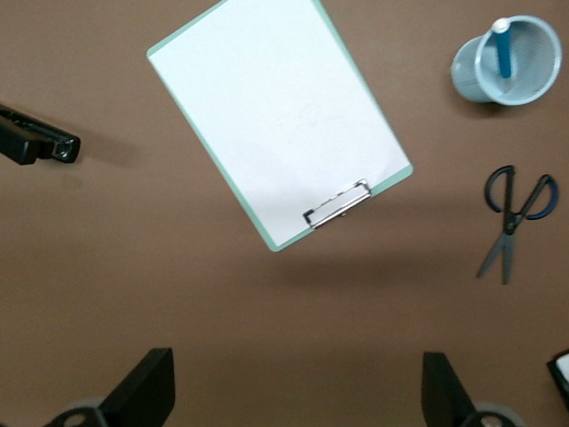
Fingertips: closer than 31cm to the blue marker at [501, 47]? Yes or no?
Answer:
no
